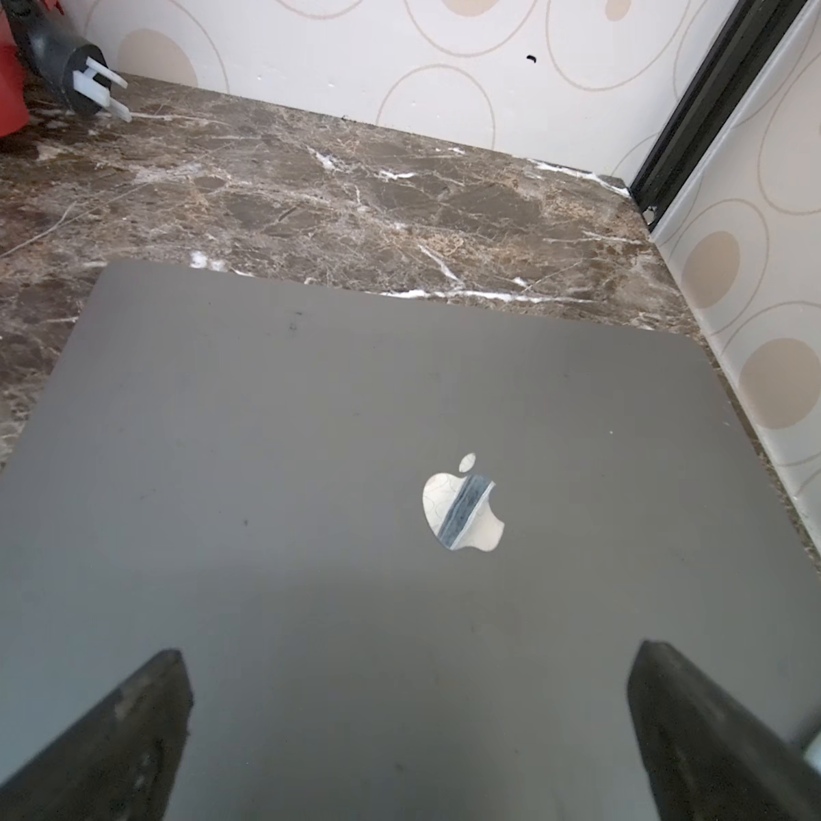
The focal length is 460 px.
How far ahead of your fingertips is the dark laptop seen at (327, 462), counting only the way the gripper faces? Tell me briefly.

0.084 m more.

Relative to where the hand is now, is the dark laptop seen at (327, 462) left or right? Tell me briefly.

Left, I think.

